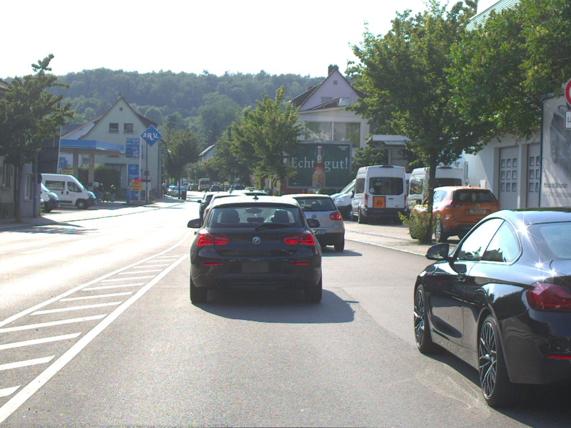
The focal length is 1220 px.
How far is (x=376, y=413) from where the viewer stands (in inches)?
337

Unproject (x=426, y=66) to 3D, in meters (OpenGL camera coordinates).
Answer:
(3.80, 3.96, -32.97)

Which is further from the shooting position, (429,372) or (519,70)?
(519,70)

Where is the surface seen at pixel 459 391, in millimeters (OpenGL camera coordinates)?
(1342, -1354, -9433)

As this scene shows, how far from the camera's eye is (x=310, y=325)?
1391 cm

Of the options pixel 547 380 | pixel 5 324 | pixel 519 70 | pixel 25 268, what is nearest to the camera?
pixel 547 380

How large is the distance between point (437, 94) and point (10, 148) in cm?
2868

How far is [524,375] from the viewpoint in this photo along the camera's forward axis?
787 centimetres

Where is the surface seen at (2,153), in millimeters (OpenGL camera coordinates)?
(-14021, 2996, -60467)

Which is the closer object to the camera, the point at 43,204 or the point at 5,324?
the point at 5,324

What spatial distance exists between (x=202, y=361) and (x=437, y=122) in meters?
23.9

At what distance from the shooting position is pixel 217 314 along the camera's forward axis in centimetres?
1517

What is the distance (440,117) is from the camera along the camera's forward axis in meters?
33.7

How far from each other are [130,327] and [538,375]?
7.13 meters

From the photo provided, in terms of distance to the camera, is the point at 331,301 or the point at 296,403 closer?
the point at 296,403

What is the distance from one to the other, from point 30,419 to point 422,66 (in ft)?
83.5

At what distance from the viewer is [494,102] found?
85.6 feet

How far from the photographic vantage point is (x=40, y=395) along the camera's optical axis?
30.5 ft

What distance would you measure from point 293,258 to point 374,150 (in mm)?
57133

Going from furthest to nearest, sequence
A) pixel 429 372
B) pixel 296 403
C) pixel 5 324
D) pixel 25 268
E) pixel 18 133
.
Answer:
1. pixel 18 133
2. pixel 25 268
3. pixel 5 324
4. pixel 429 372
5. pixel 296 403

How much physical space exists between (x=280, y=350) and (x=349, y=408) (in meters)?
3.09

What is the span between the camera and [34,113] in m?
57.5

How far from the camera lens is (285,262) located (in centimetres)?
1538
